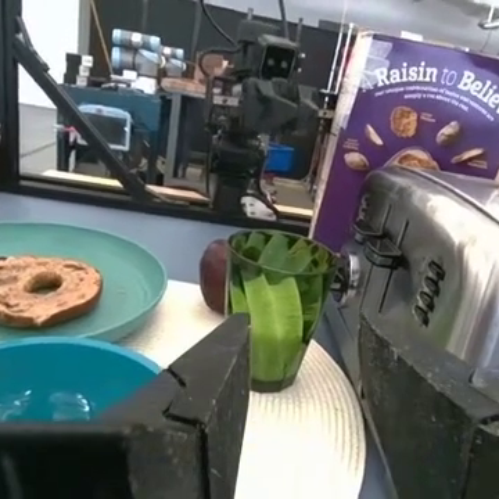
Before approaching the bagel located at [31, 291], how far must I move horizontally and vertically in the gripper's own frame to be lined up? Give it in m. 0.22 m to the left; 0.12 m down
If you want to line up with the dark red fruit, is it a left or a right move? Left
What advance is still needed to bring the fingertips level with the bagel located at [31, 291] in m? 0.26 m
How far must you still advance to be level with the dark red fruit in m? 0.31 m
